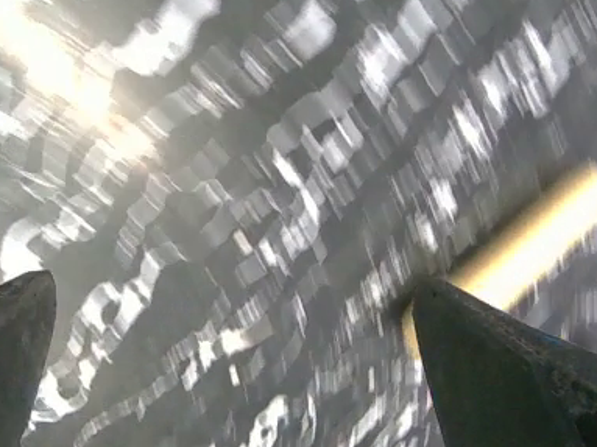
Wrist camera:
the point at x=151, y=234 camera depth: 304 mm
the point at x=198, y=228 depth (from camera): 320 mm
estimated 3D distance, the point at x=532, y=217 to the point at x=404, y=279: 138 mm
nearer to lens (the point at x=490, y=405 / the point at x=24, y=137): the point at x=490, y=405
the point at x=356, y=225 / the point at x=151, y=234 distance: 144 mm
